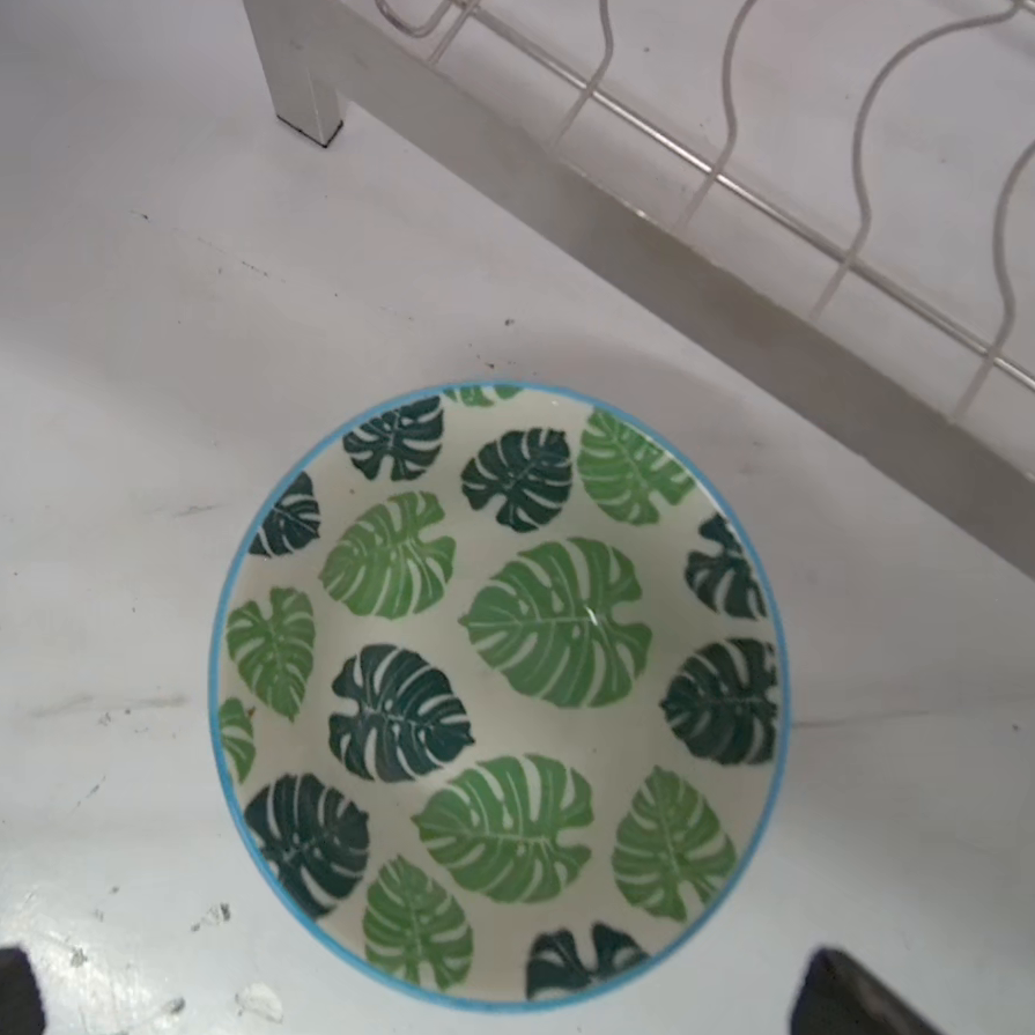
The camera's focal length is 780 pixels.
### Exceeds 200mm in width: the leaf bowl? Answer yes or no.
no

### Please estimate how far the rack leg at (303, 118) lies from the leaf bowl at (495, 672). (Unit: millimetres) Roughly is fine. Use a full sentence.
The distance from the rack leg at (303, 118) to the leaf bowl at (495, 672) is 166mm.

### Tell me how far into the scene the rack leg at (303, 118) sits, measured from the camera. (Unit: millimetres) Roughly is fine. Use a full sentence.
The estimated depth of the rack leg at (303, 118) from the camera is 236mm.

